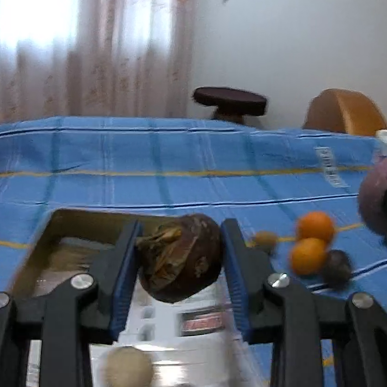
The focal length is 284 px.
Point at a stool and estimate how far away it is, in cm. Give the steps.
Position in the image: (230, 101)
Edge pixels: (192, 98), (266, 112)
Size in pixels = √((266 − 192)² + (112 − 98)²) = 75 px
Actual size ≈ 58.0 cm
Distance from the camera = focal length × actual size ÷ size in pixels = 284 × 58.0 ÷ 75 = 219.6 cm
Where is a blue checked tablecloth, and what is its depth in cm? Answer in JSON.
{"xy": [142, 163], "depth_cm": 42.5}
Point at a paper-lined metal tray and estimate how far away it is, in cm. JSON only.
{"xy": [78, 233], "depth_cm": 25.7}
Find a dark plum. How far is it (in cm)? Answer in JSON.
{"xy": [338, 268], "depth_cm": 22.3}
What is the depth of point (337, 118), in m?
1.384
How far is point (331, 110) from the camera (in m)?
1.482
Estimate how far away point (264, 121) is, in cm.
257.2
